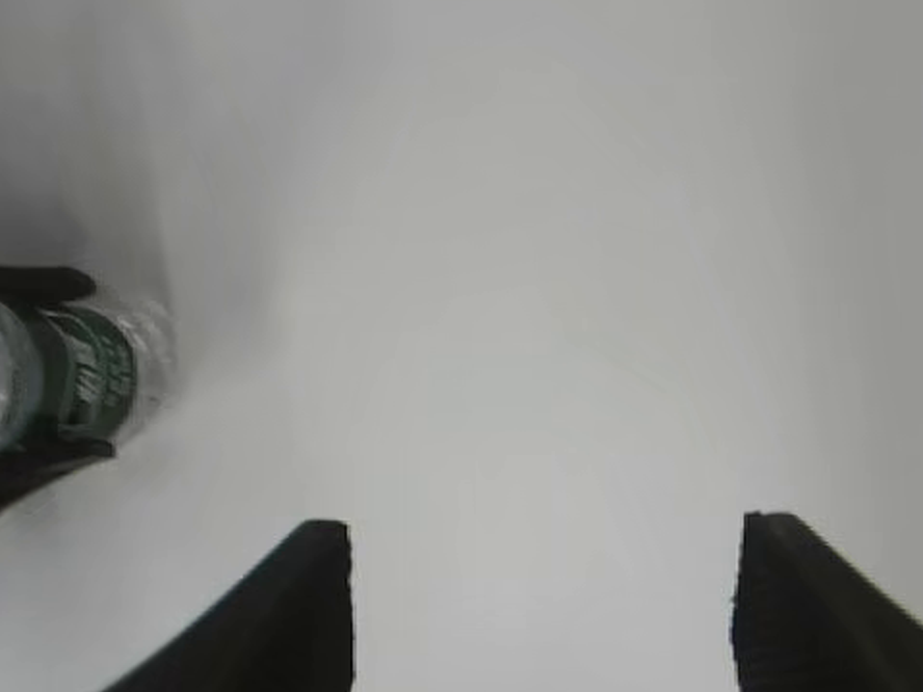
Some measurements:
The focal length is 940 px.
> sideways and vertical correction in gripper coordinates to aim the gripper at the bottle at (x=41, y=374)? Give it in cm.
In the end effector's frame, pointing the fingers straight at the bottle at (x=41, y=374) calls for a shift of 15.9 cm to the left and 4.9 cm down.
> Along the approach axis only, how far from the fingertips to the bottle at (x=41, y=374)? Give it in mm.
The forward distance from the fingertips along the gripper's pointing direction to the bottle at (x=41, y=374) is 186 mm.
